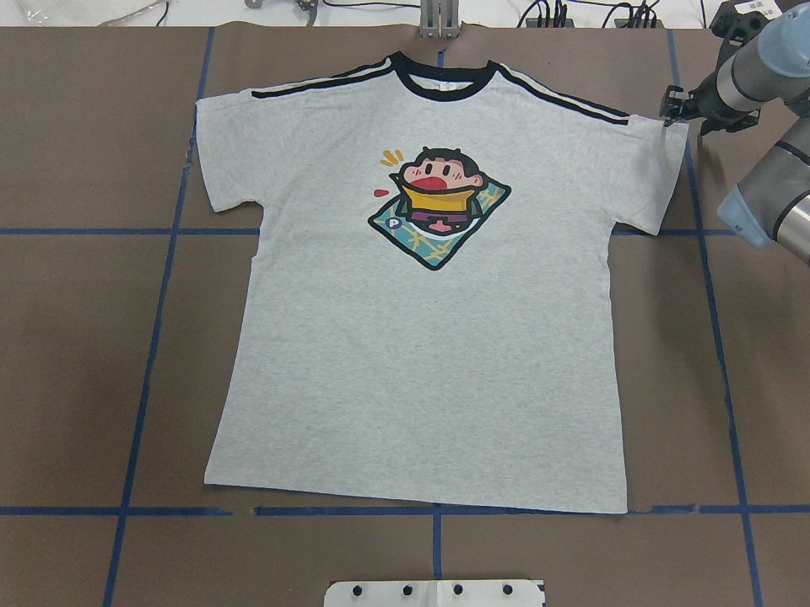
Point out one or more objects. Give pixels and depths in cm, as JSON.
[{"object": "aluminium frame post", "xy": [439, 18], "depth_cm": 99.0}]
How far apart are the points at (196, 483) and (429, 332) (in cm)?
36.2
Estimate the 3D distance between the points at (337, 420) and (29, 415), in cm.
41.4
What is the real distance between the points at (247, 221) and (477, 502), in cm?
53.4
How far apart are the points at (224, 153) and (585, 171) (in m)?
0.574
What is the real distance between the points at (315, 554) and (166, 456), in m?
0.238
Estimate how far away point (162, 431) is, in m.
0.790
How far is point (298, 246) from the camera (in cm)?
88.6
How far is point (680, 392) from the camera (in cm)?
81.9
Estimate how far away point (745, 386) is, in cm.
81.9
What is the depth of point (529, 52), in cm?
102.4
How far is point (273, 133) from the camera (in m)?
0.956
